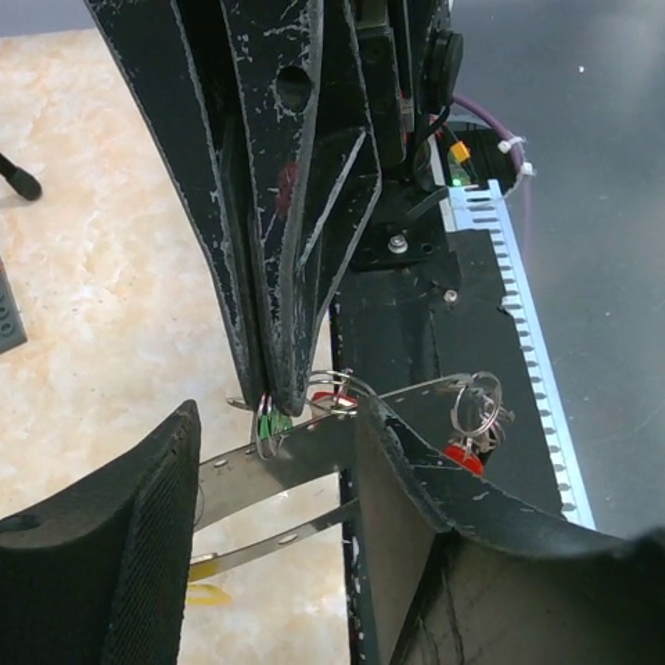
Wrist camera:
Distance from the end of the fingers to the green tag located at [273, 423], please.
10 millimetres
